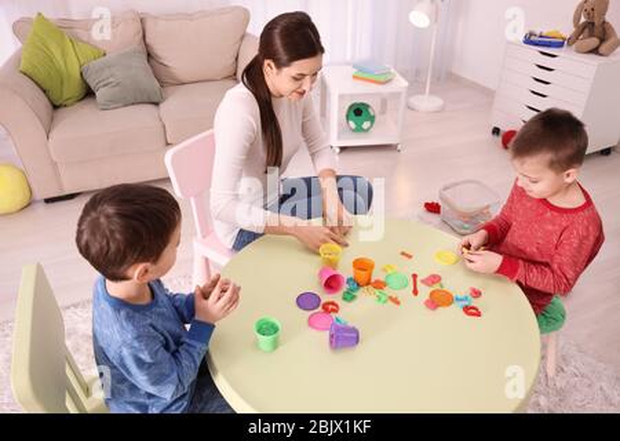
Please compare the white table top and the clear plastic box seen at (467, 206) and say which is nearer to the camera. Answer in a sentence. The white table top sits closer.
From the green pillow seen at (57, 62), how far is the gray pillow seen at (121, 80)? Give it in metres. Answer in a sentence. That's roughly 0.32 m.
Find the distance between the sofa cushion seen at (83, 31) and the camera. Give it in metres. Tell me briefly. About 3.69 m.
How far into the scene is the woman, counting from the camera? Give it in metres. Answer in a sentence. That's 2.50 m.
